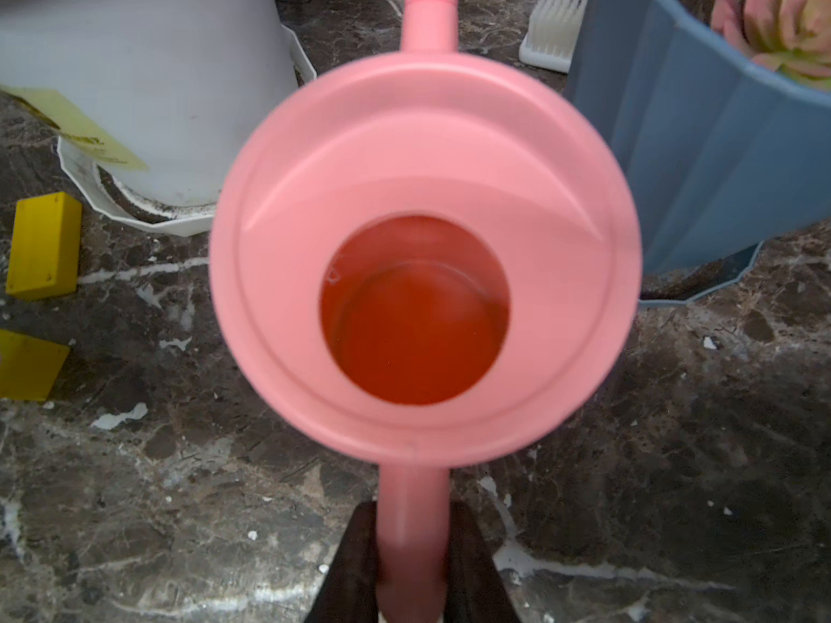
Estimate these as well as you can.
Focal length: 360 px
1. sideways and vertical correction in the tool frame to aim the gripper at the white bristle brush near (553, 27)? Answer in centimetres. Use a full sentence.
It's 9.5 cm right and 13.7 cm up in the gripper's frame.
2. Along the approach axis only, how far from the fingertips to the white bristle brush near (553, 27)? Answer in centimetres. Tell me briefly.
Estimated 23.3 cm.
